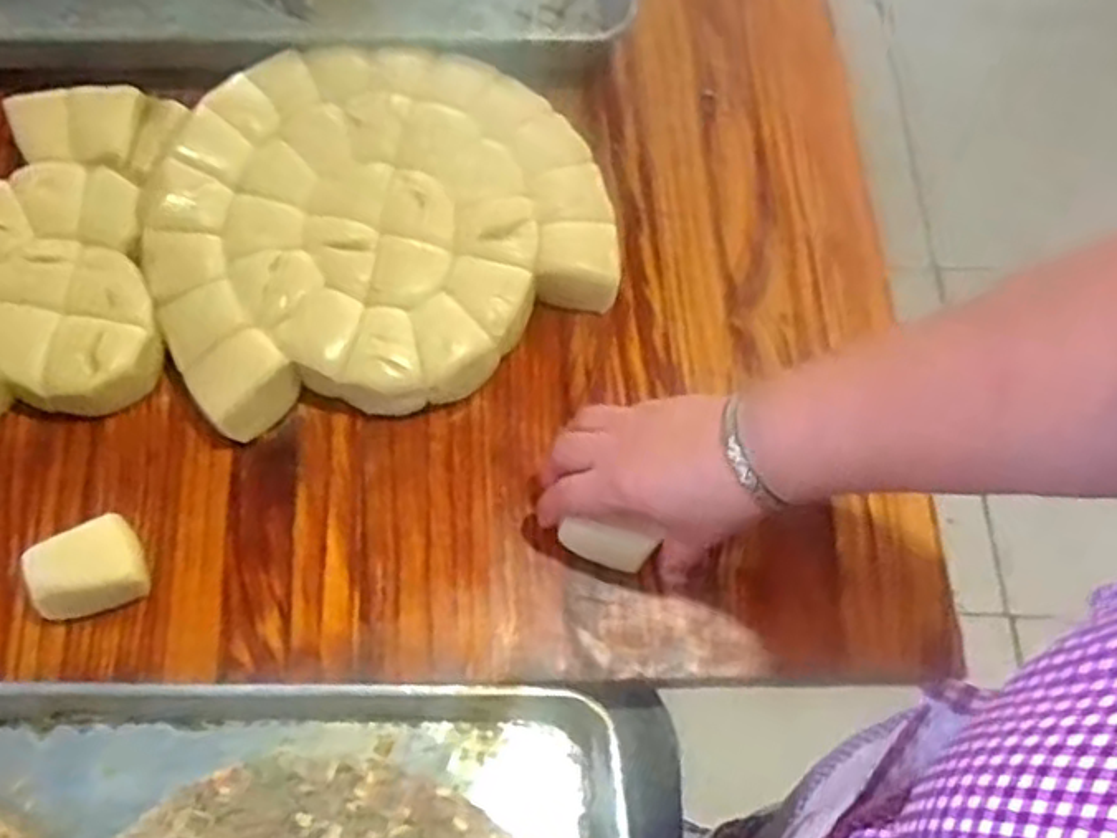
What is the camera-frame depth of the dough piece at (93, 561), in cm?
56.0
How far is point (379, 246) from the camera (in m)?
0.622
